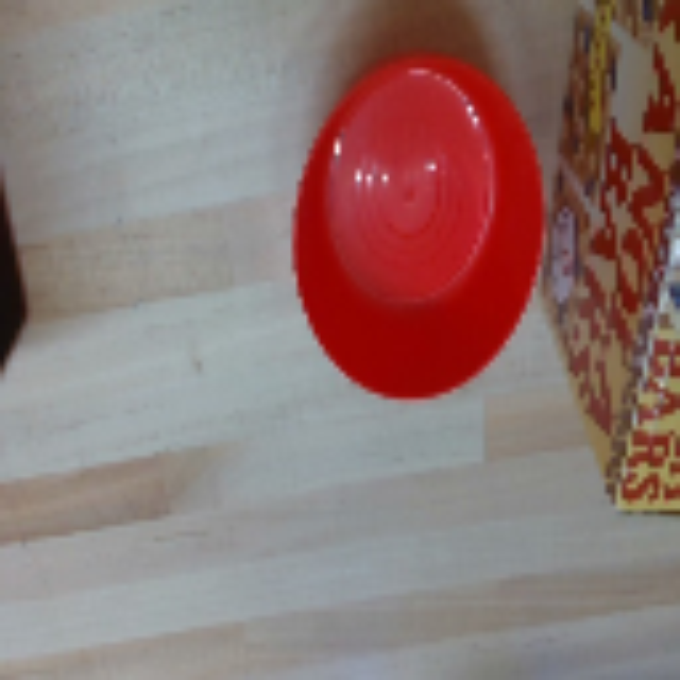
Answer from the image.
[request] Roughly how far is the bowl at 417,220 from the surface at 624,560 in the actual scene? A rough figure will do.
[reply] Estimated: 8 in.
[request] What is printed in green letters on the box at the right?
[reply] The large letters are red, not green.
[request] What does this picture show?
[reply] A shiny red bowl-like object sits on a light wooden surface, with a yellow and red printed box at the right and part of a dark object at the left edge.
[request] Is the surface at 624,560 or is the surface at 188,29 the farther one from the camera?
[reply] Looks like the surface at 624,560.
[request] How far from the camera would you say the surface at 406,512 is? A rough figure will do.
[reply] It's roughly 15 in from the lens.
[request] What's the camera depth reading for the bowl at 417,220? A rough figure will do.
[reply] 13 in from the camera.
